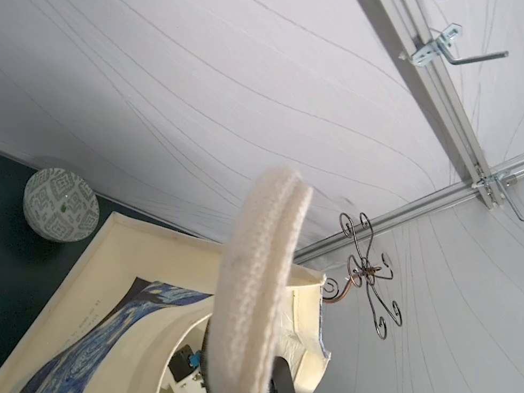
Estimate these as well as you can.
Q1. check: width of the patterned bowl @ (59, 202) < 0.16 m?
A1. yes

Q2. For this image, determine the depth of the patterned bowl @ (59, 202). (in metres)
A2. approximately 0.587 m

